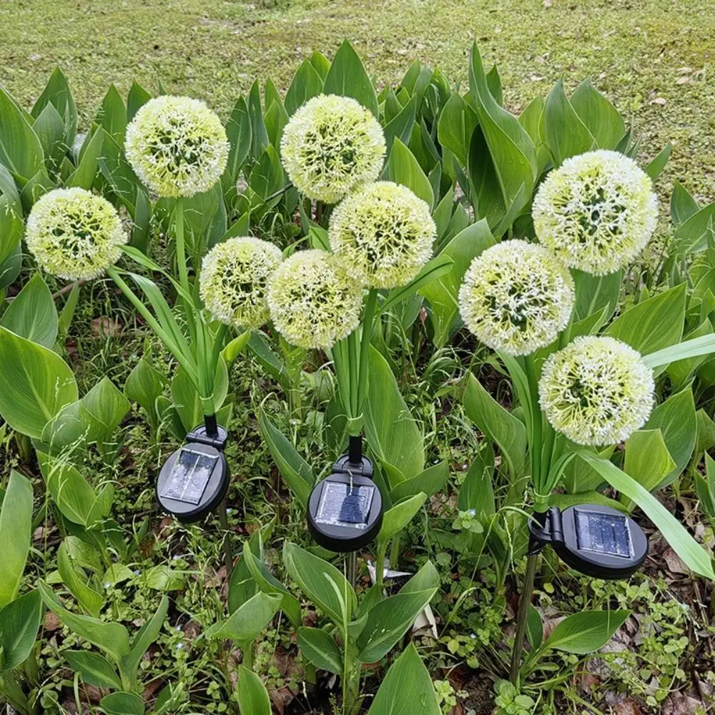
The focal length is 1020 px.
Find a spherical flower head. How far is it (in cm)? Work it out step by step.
Position in the image: (596, 211)
Opposite edges: (540, 240), (652, 183)
Size in pixels = √((652 - 540)² + (240 - 183)²) = 126 px
Real size ≈ 10.3 cm
Depth = focal length × real size / size in pixels = 1020 × 10.3 / 126 = 83.4 cm
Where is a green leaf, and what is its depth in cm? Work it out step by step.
Position in the image: (391, 422)
Opposite edges: (371, 346), (408, 477)
Size in pixels = √((408 - 371)² + (477 - 346)²) = 136 px
Real size ≈ 15.5 cm
Depth = focal length × real size / size in pixels = 1020 × 15.5 / 136 = 116.2 cm
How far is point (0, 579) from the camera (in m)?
1.02
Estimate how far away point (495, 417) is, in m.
1.18
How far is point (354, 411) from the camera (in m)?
1.01
